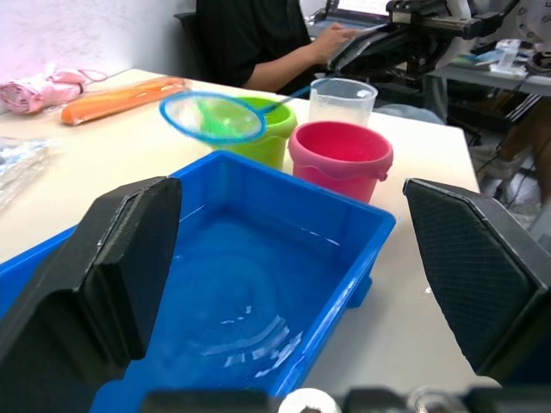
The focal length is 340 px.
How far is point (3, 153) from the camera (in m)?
0.415
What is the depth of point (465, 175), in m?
0.494
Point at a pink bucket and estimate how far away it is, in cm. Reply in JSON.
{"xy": [325, 148], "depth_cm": 40.7}
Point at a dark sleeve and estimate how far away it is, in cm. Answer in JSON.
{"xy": [230, 36], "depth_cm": 90.4}
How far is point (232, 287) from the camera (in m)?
0.285
